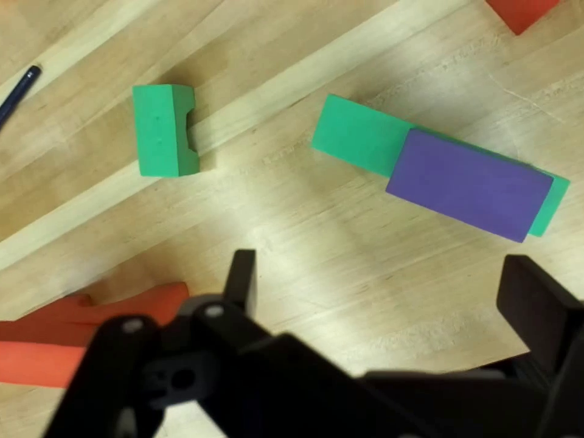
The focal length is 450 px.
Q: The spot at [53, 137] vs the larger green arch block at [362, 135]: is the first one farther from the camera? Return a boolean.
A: true
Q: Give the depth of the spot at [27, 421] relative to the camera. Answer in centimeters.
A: It's about 52.8 cm away.
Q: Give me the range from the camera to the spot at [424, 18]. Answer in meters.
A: Approximately 0.332 m.
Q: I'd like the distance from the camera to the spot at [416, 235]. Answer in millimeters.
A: Somewhere near 361 mm.
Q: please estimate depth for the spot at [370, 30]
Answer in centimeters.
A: Somewhere near 34.4 cm.
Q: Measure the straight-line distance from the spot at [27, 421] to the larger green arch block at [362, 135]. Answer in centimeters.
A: Just about 51.9 cm.
